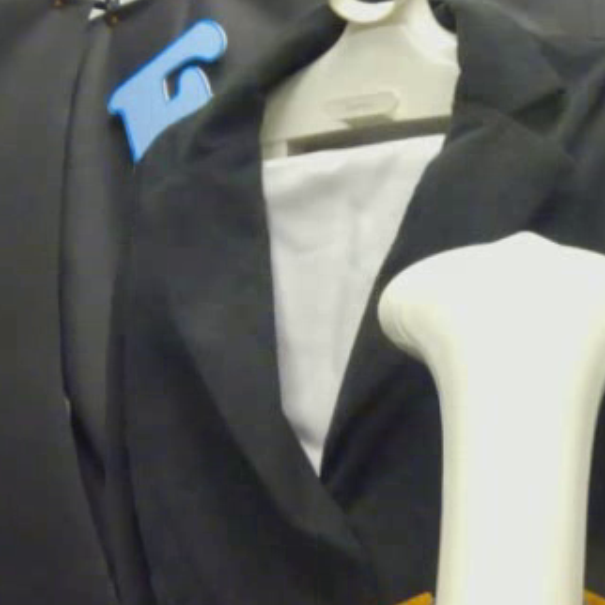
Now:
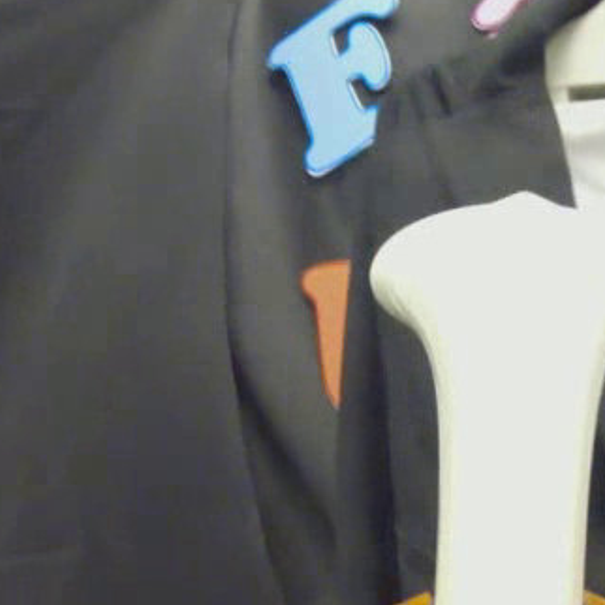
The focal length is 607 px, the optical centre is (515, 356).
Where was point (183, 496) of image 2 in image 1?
[30, 539]
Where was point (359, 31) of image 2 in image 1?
[189, 74]
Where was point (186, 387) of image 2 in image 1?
[26, 432]
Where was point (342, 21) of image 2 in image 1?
[176, 64]
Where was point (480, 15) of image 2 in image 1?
hidden
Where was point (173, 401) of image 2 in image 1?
[15, 445]
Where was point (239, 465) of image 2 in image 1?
[80, 508]
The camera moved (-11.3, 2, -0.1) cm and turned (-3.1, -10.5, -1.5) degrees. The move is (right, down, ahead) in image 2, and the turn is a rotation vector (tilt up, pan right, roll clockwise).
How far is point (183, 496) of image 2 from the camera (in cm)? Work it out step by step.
Match in image 1: (30, 539)
Lens distortion: too large to triangulate
Estimated depth ~ 79.9 cm
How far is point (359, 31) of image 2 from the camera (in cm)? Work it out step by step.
Match in image 1: (189, 74)
Lens distortion: too large to triangulate
Estimated depth ~ 84.1 cm
